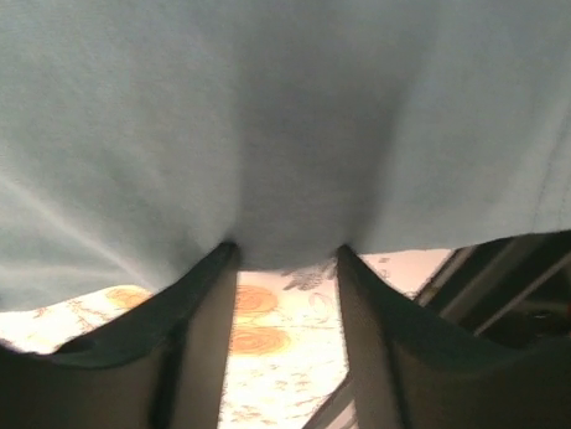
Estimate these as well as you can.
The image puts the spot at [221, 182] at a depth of 4.7 inches.
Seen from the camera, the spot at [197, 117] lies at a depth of 4.1 inches.
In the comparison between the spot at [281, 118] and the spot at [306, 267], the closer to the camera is the spot at [281, 118].
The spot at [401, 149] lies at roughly 4.4 inches from the camera.
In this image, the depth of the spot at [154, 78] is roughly 3.7 inches.
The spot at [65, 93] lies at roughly 3.8 inches from the camera.
